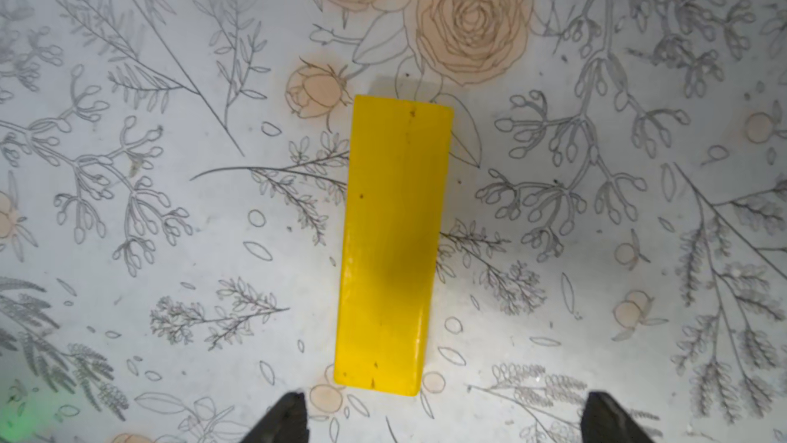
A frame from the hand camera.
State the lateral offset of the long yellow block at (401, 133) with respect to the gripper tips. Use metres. My estimate is 0.014 metres left.
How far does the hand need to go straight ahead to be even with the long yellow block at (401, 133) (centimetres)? 5.1 centimetres along the approach axis.
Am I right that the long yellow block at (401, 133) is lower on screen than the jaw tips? No.
